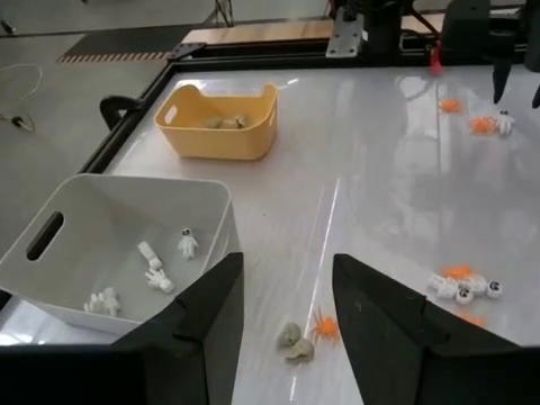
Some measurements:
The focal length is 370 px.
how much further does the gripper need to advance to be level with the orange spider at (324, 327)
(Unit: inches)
6 in

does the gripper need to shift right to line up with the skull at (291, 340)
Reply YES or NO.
YES

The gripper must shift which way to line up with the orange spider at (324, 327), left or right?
right

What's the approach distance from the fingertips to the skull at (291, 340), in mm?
152 mm

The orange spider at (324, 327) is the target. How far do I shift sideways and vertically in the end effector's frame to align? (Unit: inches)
right 2 in / down 6 in

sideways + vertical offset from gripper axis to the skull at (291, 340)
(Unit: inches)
right 1 in / down 6 in

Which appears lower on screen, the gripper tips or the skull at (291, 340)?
the skull at (291, 340)

